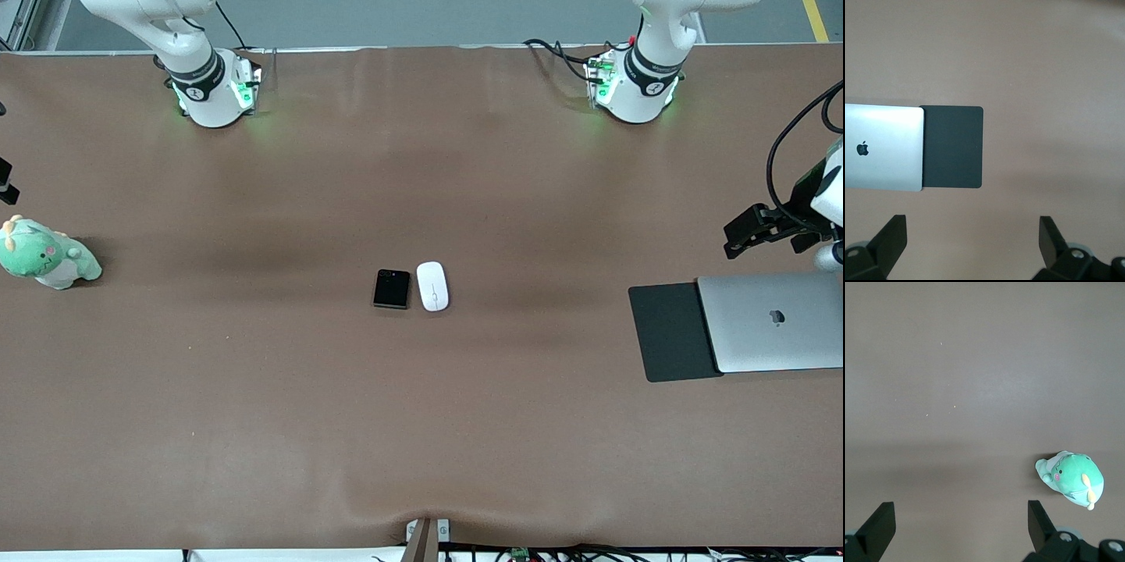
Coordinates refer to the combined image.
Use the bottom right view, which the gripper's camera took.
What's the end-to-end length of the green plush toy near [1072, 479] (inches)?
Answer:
I make the green plush toy near [1072, 479] about 5.8 in.
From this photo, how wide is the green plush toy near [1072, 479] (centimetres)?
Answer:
10.0 cm or so.
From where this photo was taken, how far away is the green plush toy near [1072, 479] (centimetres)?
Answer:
About 47.5 cm from the camera.
